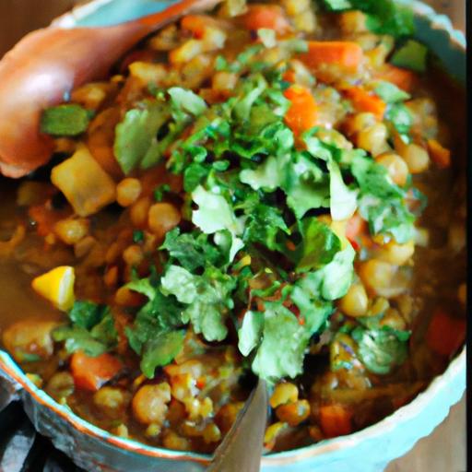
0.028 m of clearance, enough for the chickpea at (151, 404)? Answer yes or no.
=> Yes.
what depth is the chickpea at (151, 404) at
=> About 0.34 m.
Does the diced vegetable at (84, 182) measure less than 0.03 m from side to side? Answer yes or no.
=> Yes.
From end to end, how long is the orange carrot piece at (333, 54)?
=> About 0.02 m.
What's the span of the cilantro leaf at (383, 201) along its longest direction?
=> About 0.03 m.
